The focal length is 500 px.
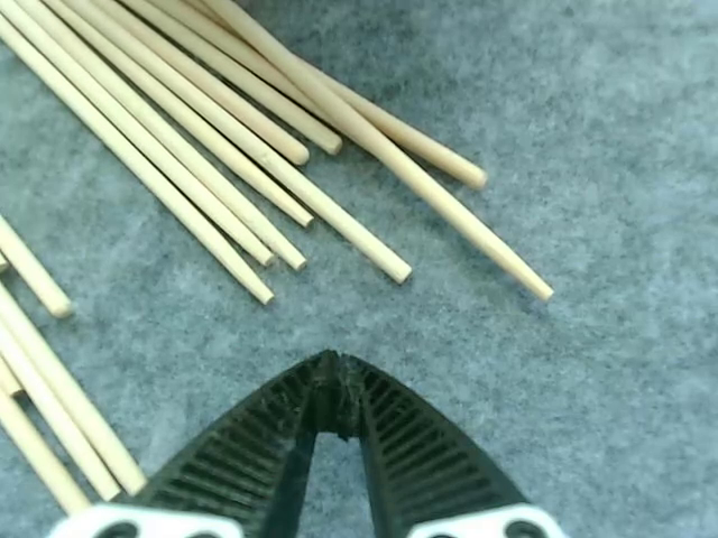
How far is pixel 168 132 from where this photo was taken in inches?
5.95

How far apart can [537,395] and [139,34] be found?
0.16 metres

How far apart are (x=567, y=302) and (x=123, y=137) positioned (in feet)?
0.45

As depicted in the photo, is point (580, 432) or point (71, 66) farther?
point (71, 66)

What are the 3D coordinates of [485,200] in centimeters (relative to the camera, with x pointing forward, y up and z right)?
(14.4, 2.0, 3.2)

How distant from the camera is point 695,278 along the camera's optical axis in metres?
0.14

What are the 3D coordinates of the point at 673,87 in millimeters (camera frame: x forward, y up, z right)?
(146, 52, 87)

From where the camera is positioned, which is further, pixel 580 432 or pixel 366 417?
pixel 580 432

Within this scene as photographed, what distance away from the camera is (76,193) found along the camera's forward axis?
0.506ft

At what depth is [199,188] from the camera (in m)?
0.15

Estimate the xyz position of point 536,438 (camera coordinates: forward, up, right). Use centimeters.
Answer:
(13.3, -4.4, 4.3)

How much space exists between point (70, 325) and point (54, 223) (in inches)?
1.25

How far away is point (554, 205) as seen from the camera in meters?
0.14

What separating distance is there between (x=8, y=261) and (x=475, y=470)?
14.4 cm

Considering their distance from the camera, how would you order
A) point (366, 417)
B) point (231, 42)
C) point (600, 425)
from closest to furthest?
point (366, 417) → point (600, 425) → point (231, 42)

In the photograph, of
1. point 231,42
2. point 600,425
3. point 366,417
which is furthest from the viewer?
point 231,42

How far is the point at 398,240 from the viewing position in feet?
0.47

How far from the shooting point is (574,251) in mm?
140

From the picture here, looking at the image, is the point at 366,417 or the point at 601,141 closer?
the point at 366,417

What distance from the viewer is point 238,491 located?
8.3 centimetres

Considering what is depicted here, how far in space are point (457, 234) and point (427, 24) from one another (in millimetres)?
66

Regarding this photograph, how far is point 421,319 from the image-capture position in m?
0.14

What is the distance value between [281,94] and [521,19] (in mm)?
76
